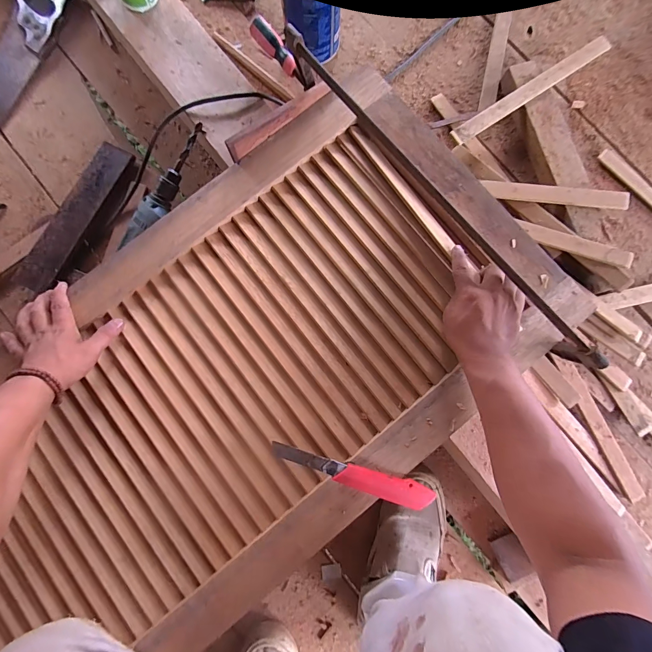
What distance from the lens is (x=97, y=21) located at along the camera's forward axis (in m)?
0.618

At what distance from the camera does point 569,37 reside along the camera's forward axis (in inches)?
25.11

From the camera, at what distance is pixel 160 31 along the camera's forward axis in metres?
0.533

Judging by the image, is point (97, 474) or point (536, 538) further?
point (97, 474)

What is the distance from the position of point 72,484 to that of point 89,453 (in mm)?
47

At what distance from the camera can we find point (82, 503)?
43.1 cm

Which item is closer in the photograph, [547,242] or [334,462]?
[334,462]

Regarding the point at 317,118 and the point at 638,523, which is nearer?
the point at 317,118

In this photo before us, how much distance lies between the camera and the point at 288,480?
42.3 cm

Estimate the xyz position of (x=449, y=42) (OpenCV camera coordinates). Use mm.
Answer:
(254, -584, 632)

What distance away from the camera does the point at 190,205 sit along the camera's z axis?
0.455 m

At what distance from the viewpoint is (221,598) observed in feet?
1.284

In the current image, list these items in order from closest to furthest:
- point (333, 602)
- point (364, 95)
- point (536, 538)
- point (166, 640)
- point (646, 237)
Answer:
point (536, 538) → point (166, 640) → point (364, 95) → point (333, 602) → point (646, 237)

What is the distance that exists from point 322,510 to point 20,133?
2.871 ft

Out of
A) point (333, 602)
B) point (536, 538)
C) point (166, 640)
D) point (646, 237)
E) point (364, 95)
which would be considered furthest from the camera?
point (646, 237)

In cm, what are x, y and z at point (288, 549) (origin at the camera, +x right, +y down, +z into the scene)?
(-4.8, 28.7, 39.4)

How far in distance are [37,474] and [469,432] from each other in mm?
608

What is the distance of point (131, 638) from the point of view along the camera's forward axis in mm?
392

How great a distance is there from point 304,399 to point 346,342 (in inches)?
3.96

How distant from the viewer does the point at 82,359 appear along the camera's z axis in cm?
38.8

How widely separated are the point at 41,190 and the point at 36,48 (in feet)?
0.950

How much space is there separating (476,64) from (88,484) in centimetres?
101.2

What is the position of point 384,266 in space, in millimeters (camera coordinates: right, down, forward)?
(87, -88, 456)
